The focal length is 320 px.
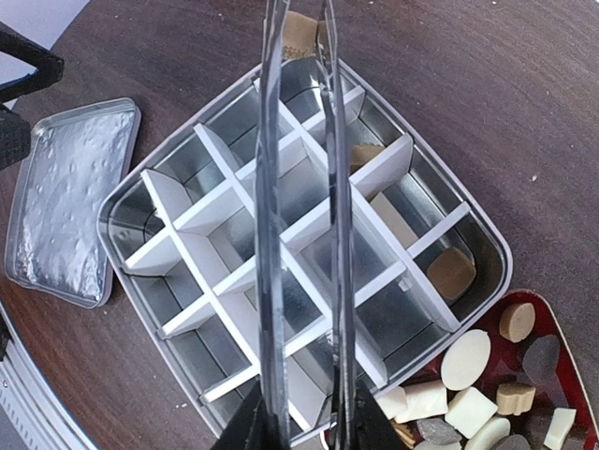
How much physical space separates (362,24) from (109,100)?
0.24 metres

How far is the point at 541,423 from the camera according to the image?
0.14m

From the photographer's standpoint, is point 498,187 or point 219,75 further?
point 219,75

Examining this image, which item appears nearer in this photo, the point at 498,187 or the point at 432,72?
the point at 498,187

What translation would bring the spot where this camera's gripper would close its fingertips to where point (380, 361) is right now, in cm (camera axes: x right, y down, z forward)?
(4.1, 2.2, 7.0)

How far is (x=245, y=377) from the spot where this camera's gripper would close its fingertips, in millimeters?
72

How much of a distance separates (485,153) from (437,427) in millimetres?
187

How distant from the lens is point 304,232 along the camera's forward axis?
0.17 metres

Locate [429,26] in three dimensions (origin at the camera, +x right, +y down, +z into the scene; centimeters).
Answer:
(10.6, -16.7, 22.0)

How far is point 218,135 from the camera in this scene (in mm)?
197

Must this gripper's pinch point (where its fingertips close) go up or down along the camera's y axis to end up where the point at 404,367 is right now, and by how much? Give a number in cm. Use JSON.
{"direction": "down", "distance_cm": 1.8}

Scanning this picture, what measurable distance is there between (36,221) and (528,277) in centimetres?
44.7

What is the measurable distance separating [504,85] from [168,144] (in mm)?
250

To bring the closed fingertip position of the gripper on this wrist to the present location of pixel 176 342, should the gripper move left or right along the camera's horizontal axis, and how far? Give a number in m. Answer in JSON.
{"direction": "left", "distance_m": 0.077}

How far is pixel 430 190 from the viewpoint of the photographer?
0.18 meters

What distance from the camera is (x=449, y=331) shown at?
0.460 ft

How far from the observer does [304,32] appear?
108 mm

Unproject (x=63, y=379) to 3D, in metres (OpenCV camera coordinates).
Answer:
(-0.238, 0.154, 0.224)

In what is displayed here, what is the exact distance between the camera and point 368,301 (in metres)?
0.19

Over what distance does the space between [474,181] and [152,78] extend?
290mm

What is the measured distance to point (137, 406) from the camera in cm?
20.8

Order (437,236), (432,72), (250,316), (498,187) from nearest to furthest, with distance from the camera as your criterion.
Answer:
(437,236), (250,316), (498,187), (432,72)

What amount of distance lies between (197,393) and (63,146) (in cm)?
28.5

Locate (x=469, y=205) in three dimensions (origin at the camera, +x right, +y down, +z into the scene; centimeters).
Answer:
(8.4, -0.9, 14.7)

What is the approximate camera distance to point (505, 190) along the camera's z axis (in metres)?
0.19

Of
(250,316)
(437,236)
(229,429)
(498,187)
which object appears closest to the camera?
(229,429)

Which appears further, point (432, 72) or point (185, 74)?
point (185, 74)
